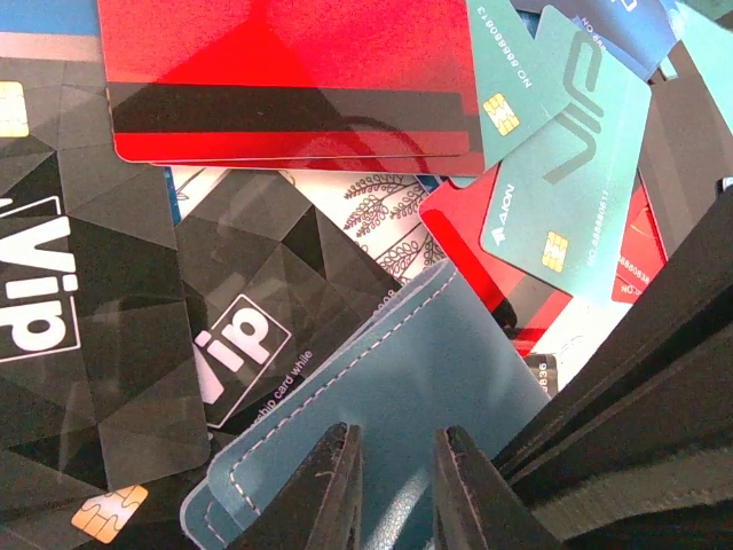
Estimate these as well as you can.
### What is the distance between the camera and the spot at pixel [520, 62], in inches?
5.8 inches

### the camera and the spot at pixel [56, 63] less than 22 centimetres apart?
Yes

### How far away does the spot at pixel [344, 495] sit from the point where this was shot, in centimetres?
7.8 centimetres

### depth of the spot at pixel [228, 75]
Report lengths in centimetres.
11.2 centimetres

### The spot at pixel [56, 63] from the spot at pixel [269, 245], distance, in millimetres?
55 millimetres

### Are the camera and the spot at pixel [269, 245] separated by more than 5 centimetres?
Yes

